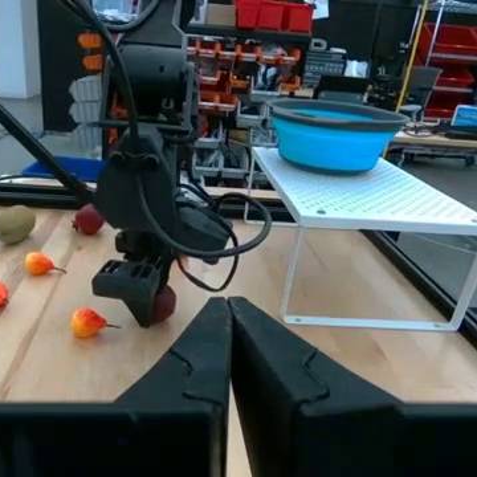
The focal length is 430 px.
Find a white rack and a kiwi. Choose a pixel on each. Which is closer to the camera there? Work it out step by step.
White rack: pixel (380, 199), depth: about 50.6 cm
Kiwi: pixel (15, 220), depth: about 63.2 cm
Compare the depths: 50.6 < 63.2
Closer to the camera: white rack
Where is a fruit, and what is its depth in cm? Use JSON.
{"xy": [85, 223], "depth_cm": 67.2}
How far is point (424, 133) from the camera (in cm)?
236.1
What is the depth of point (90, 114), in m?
2.703
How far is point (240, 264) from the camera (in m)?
0.630
